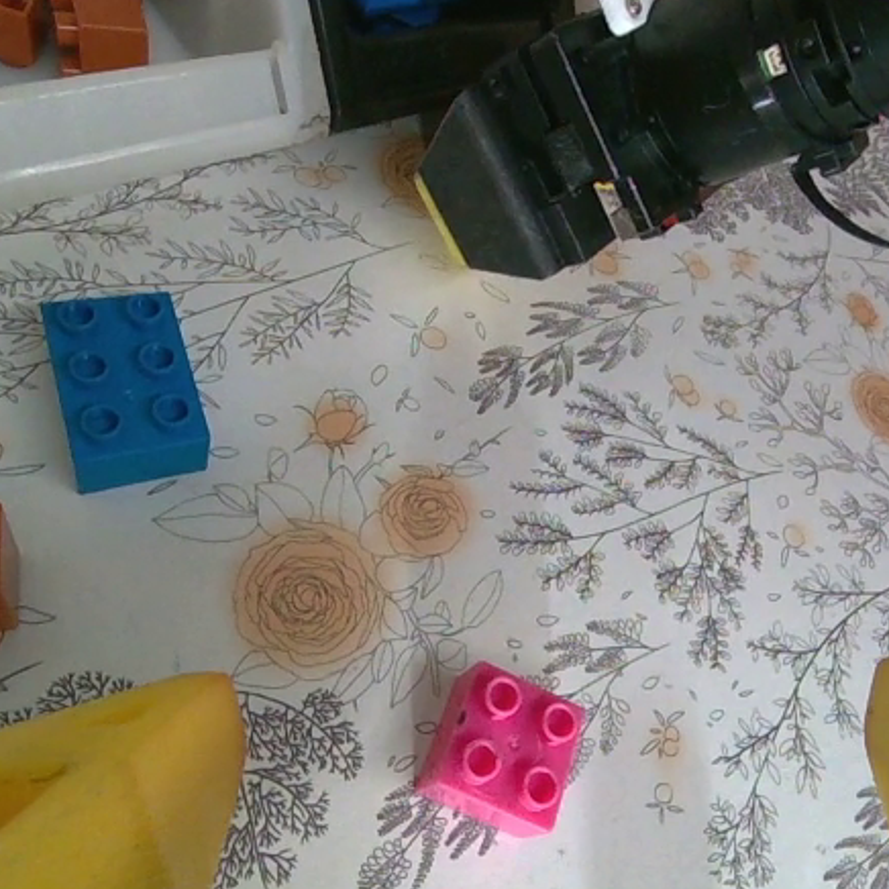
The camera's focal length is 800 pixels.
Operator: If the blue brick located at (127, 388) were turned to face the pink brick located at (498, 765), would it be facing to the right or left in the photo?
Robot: right
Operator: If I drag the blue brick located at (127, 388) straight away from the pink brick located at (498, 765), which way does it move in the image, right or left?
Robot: left
